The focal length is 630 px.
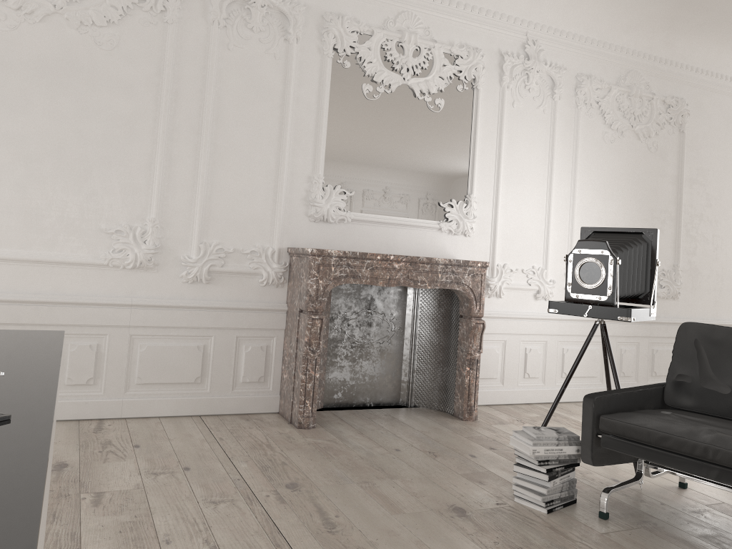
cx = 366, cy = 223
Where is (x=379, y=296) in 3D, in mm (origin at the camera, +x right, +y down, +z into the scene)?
(109, 598, 5227)

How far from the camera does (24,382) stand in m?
1.30

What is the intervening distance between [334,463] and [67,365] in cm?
190

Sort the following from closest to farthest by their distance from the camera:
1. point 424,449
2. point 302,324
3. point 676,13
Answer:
point 424,449 < point 302,324 < point 676,13

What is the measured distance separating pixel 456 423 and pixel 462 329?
718mm

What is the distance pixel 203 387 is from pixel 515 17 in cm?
412

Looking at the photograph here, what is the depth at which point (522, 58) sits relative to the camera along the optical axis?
571 centimetres

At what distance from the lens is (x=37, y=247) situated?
4.09m

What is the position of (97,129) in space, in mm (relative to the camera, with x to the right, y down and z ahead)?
(-1810, -635, 4260)

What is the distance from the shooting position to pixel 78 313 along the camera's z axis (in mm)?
4166

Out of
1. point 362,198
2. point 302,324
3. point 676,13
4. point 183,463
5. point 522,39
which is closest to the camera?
point 183,463

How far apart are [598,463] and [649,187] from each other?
3.96 metres

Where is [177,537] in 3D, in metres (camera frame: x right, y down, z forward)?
(-0.77, 1.28, 2.59)

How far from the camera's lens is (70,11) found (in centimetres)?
420

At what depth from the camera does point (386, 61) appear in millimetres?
5185

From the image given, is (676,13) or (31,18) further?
(676,13)

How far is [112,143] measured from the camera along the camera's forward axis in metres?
4.30

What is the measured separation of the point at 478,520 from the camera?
2.98 meters

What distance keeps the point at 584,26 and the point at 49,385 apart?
5890 millimetres

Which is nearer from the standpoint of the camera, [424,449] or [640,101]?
[424,449]

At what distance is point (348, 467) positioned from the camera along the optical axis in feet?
11.8

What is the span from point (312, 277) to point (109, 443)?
1609 mm

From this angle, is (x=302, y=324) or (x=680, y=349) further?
(x=302, y=324)
